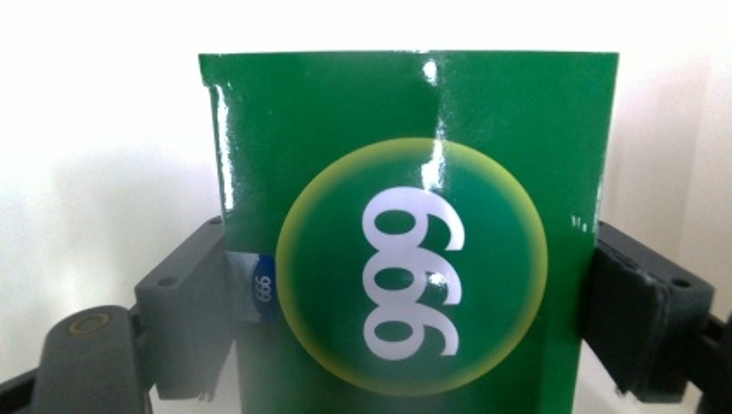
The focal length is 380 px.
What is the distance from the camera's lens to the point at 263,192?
0.241ft

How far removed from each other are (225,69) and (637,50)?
0.643 ft

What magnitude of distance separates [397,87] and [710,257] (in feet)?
0.75

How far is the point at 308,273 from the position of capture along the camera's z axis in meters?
0.08

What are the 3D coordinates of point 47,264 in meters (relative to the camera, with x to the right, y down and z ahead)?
(-0.177, 0.033, 0.208)

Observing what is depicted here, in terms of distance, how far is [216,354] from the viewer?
2.97 inches

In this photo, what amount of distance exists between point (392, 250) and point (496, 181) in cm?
2.4

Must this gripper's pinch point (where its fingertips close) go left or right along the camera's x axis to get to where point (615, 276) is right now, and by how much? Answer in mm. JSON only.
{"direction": "right", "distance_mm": 39}

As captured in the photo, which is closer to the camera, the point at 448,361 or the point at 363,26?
the point at 448,361

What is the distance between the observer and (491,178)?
0.07 m

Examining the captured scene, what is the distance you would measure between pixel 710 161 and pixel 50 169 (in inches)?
13.36

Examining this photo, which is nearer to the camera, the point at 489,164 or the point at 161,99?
the point at 489,164

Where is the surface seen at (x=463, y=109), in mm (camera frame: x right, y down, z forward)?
(18, -18, 68)

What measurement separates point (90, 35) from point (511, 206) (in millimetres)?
211

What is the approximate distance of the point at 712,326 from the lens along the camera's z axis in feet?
0.21

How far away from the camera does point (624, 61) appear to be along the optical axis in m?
0.18

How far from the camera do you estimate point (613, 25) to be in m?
0.17

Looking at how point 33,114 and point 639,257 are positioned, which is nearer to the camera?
point 639,257

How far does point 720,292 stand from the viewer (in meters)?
0.20

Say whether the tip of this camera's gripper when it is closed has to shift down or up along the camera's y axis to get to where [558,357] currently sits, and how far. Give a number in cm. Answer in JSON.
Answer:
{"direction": "down", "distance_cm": 2.6}

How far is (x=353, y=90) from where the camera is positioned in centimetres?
6.8

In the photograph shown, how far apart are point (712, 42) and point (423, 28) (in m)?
0.14

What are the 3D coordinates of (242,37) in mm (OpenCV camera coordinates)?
(-59, -81, 178)

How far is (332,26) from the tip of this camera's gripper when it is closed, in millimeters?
116

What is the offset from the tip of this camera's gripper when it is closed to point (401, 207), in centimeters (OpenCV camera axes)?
(-0.2, -0.6, -4.0)
